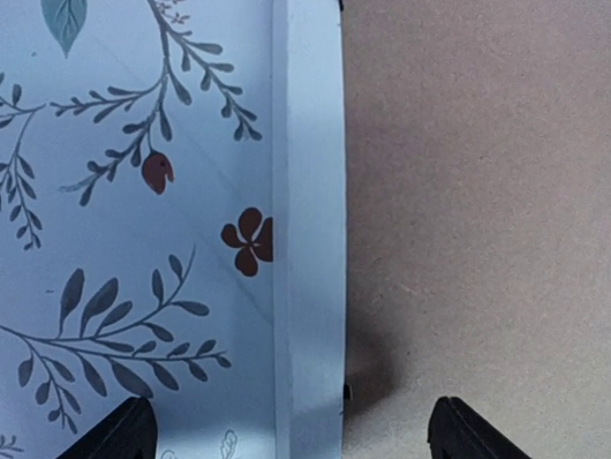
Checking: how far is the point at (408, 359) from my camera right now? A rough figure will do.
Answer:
roughly 4in
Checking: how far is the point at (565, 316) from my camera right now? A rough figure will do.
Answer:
roughly 5in
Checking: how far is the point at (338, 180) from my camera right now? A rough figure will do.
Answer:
roughly 4in
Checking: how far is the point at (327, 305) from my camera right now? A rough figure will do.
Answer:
roughly 4in
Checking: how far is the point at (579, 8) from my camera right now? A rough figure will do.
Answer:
roughly 5in
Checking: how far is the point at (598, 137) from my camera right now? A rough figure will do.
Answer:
roughly 5in
